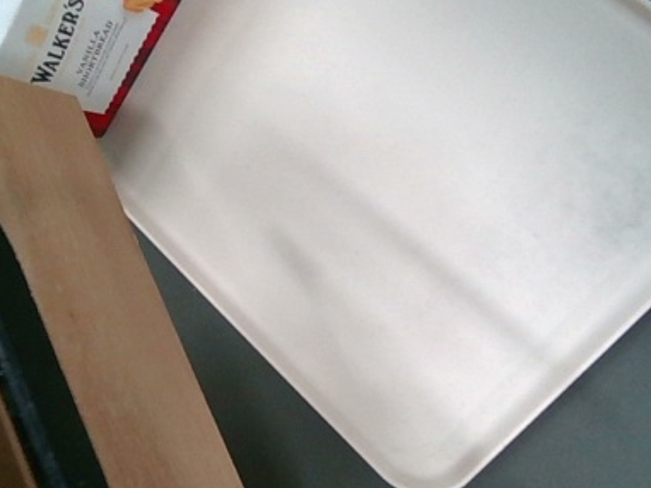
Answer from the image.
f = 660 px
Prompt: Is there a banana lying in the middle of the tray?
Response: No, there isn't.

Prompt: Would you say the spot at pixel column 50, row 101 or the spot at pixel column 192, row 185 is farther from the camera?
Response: That's the spot at pixel column 192, row 185.

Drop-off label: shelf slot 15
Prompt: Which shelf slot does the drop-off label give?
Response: Slot 15

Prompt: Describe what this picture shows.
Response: A pale, round-cornered tray lies on a dark grey surface, with a red and white Walker's shortbread box at the upper left and a flat brown wooden piece along the left side.

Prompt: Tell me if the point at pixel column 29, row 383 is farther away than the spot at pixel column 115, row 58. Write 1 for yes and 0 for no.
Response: 0

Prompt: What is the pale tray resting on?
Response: The pale tray is resting on a dark grey surface.

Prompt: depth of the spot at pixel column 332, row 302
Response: Maybe 38.8 cm.

